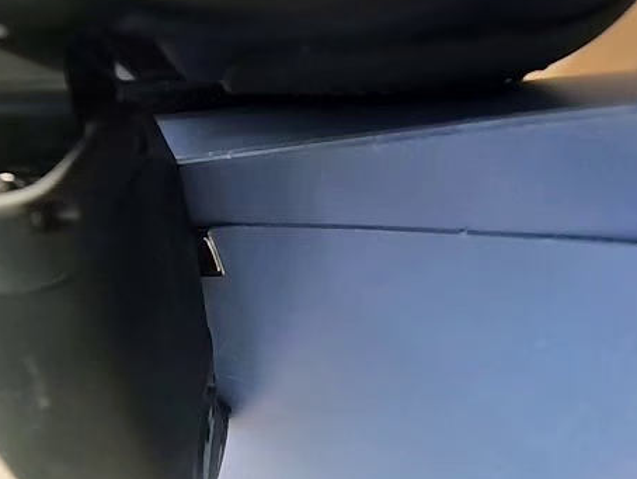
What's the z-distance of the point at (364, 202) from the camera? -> ~7 centimeters
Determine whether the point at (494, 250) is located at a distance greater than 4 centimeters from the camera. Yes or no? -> yes
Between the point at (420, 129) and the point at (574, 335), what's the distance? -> ~4 centimeters
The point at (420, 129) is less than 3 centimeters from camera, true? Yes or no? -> no
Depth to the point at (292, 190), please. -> ~7 centimeters
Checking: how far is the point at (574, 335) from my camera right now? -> ~7 centimeters
